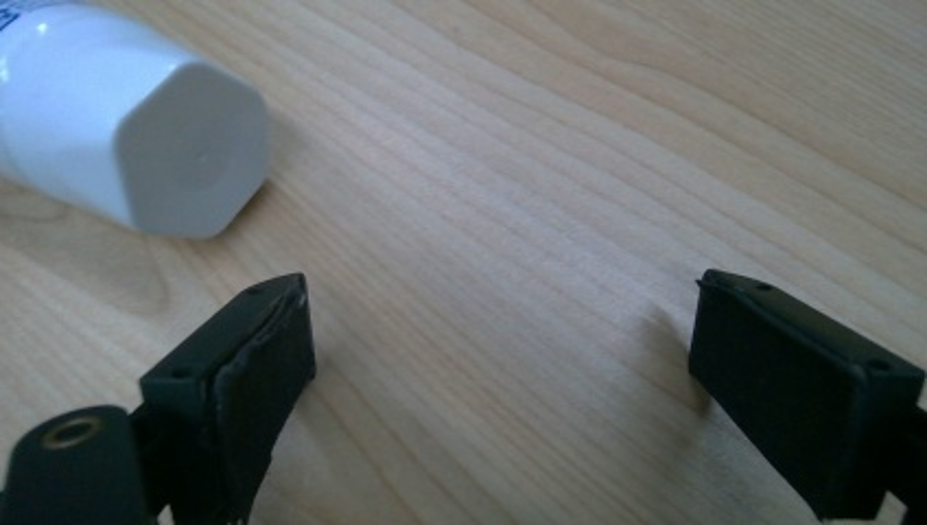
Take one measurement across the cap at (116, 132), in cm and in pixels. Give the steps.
Actual size ≈ 3.5 cm
Endpoints: (88, 208), (156, 31)
Size in pixels = sqrt((156 - 88)^2 + (208 - 31)^2) = 190 px
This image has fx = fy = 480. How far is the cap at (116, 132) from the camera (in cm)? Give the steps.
Distance = focal length * actual size / size in pixels = 480 * 3.5 / 190 = 8.8 cm
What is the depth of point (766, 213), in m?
0.116
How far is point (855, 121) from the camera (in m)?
0.125
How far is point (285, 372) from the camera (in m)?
0.075
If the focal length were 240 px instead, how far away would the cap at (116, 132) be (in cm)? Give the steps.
Distance = focal length * actual size / size in pixels = 240 * 3.5 / 190 = 4.4 cm
